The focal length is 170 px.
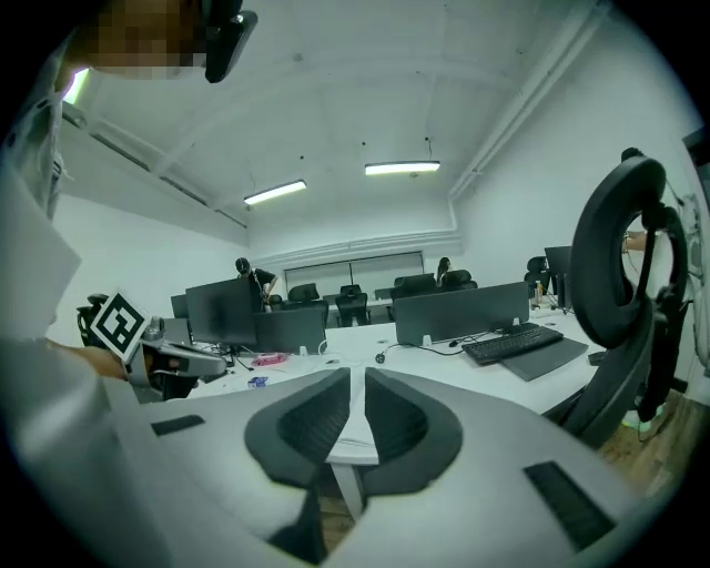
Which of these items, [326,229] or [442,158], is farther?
[326,229]

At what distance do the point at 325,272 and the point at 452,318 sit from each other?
12.165 ft

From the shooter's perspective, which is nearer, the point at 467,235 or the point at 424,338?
the point at 424,338

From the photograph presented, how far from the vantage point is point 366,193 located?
3507 millimetres

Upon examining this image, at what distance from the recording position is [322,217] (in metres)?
3.643

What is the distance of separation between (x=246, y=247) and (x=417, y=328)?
4.793m

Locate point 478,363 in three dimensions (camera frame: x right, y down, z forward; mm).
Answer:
(449, 292, 512)

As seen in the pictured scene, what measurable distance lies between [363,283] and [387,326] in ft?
9.309

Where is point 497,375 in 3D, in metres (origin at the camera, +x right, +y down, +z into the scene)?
(0.445, 0.289, 0.404)

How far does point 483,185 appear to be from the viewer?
2.388 metres

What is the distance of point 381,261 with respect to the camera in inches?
160.37

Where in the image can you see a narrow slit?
(352, 383)

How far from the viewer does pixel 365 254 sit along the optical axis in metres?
3.914

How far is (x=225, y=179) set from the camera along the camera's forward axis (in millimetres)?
2438

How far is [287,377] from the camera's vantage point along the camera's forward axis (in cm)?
60.6

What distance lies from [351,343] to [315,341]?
248 millimetres

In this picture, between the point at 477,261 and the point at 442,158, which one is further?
the point at 477,261

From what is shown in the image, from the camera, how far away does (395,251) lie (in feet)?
12.790
